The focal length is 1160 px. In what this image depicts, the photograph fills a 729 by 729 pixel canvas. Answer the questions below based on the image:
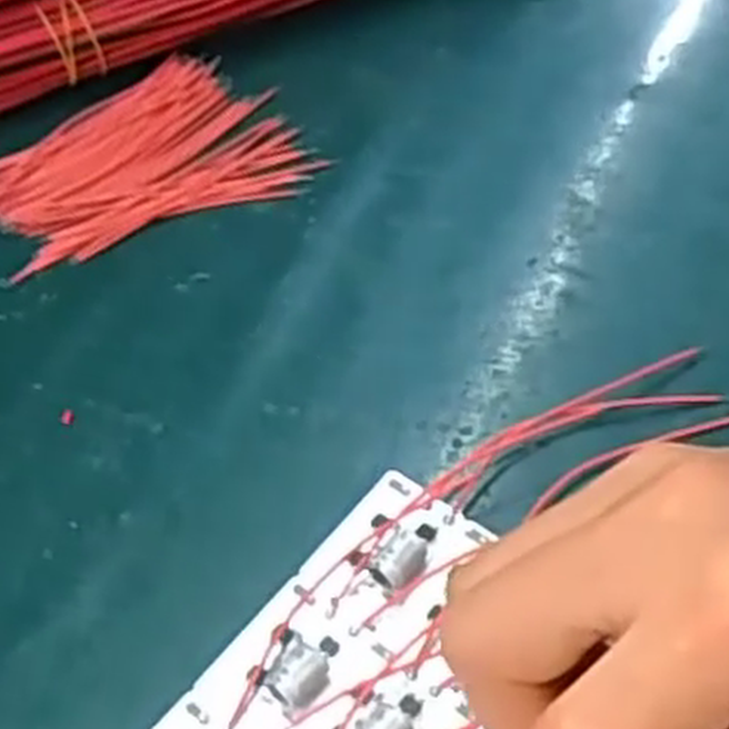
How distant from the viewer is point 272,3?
0.446m

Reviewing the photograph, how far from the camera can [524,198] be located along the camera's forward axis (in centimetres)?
38.0

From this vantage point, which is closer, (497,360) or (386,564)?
(386,564)

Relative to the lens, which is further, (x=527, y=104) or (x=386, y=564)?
(x=527, y=104)

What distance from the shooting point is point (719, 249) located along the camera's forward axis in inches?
14.26

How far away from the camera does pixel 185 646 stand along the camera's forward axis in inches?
11.46

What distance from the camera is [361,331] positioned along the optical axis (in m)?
0.354

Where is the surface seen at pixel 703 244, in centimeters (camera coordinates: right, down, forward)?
(10.5, -3.7, 36.4)

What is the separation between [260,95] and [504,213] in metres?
0.109

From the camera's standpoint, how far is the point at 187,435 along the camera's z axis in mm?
332

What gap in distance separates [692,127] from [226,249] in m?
0.163

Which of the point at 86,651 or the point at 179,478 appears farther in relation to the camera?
the point at 179,478

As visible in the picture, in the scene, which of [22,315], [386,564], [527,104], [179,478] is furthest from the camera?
[527,104]

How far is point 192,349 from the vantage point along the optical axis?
353mm

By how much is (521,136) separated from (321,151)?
2.72 inches

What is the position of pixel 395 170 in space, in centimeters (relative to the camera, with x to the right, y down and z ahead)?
(1.0, -6.6, 39.6)

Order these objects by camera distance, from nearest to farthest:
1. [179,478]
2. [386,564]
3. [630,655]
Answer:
1. [630,655]
2. [386,564]
3. [179,478]

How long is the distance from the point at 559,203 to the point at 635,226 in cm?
2.5

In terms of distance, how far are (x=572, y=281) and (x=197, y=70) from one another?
16.9 cm

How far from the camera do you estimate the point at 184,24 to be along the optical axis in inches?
17.16

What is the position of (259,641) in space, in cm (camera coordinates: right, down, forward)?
(-2.6, 6.9, 28.7)

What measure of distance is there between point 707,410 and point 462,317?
0.252ft

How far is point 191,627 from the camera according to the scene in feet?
0.967
